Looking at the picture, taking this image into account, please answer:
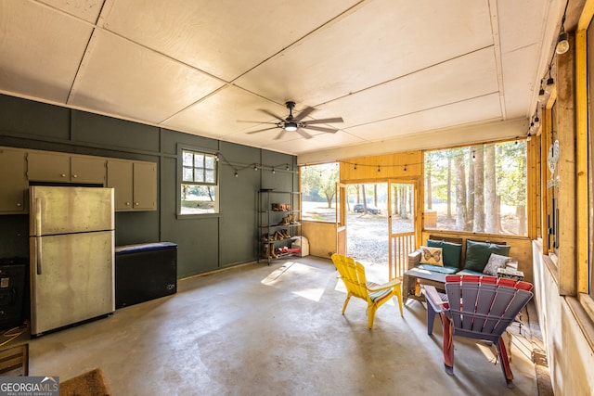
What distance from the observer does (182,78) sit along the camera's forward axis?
2561 millimetres

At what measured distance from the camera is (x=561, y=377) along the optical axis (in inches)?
60.4

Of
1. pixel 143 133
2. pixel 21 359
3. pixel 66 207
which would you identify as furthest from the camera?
pixel 143 133

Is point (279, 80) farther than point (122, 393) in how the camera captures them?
Yes

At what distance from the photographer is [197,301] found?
11.7ft

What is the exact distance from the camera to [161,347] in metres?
2.46

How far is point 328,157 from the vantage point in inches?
245

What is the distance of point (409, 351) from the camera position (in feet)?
7.97

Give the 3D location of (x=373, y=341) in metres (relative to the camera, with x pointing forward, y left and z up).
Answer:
(2.58, -0.83, -1.56)

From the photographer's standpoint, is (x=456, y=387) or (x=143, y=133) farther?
(x=143, y=133)

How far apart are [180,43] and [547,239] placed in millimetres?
4213

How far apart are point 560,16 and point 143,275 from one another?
514 cm

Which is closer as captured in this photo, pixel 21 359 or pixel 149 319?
pixel 21 359

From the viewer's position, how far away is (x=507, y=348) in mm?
2287

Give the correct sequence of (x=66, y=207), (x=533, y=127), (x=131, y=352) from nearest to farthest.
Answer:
(x=131, y=352), (x=66, y=207), (x=533, y=127)

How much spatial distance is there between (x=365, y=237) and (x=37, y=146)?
789cm

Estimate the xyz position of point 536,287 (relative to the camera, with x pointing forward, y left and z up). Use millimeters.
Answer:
(3201, -3235, -1201)

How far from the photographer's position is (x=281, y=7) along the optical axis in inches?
63.3

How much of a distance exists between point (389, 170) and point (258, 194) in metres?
3.13

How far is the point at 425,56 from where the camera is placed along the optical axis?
7.06ft

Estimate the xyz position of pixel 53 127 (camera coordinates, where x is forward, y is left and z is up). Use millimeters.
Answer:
(3273, 3359, 973)

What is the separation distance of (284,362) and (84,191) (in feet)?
10.1

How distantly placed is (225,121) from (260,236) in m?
3.00
